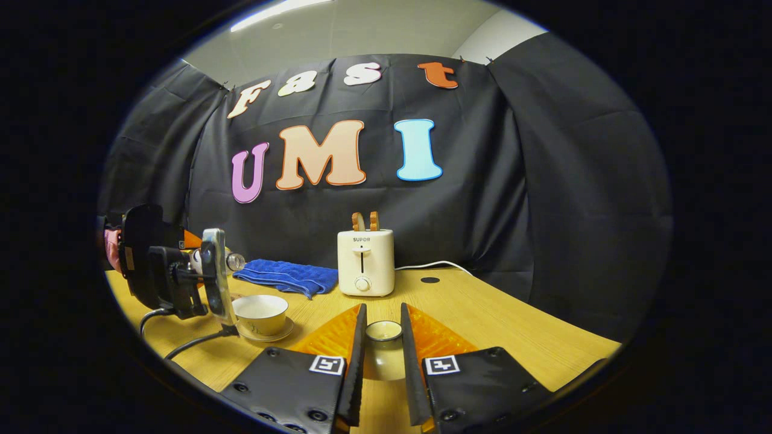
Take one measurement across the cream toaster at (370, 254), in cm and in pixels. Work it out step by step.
True size ≈ 13.6 cm
Edges: (337, 255), (394, 254)
Size in pixels = √((394 - 337)² + (255 - 254)²) = 57 px
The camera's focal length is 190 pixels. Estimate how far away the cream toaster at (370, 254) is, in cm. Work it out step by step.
Depth = focal length × true size / size in pixels = 190 × 13.6 / 57 = 45.3 cm
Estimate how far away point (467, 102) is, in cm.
68.3
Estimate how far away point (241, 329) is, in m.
0.188
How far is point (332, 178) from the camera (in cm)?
73.6
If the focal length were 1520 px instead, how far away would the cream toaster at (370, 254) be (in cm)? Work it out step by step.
Depth = focal length × true size / size in pixels = 1520 × 13.6 / 57 = 362.7 cm
